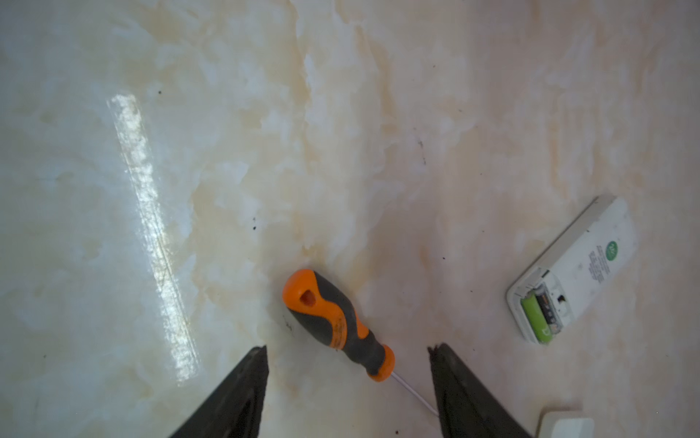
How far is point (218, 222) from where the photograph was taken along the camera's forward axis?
0.407 feet

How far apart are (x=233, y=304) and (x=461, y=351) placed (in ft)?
0.524

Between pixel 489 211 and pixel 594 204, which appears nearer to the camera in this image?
pixel 489 211

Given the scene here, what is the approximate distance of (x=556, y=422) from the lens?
0.682ft

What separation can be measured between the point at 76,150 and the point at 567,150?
0.305 metres

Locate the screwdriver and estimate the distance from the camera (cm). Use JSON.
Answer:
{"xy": [333, 322], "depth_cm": 12.1}

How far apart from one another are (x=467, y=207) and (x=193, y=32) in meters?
0.181

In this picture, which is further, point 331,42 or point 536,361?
point 536,361

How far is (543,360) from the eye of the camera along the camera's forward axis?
0.209 meters

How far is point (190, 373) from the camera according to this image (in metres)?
0.127

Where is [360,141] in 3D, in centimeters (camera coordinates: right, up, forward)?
(0.8, 4.2, 14.2)

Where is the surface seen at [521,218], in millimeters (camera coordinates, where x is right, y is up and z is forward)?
(132, 1, 186)

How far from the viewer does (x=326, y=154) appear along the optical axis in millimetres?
137

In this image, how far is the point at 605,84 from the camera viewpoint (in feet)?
0.658

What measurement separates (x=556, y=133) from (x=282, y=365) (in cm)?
24.9

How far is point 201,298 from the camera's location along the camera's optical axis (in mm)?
125

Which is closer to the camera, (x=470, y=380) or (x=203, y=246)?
(x=470, y=380)

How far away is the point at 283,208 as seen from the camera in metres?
0.133
